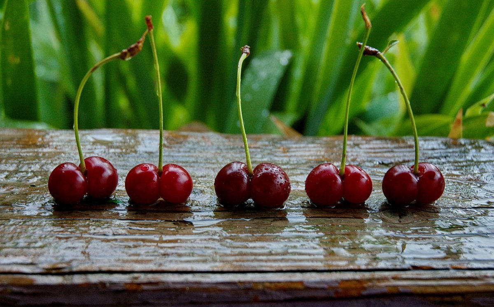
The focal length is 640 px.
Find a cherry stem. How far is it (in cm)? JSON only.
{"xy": [351, 86], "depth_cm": 25.4}
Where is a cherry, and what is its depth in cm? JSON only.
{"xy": [346, 176], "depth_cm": 25.9}
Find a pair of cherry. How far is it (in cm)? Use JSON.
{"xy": [358, 179], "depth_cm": 25.7}
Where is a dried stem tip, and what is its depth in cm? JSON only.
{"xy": [133, 48], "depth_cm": 22.6}
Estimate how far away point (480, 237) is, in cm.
24.2
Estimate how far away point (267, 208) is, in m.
0.260
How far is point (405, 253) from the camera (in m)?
0.230
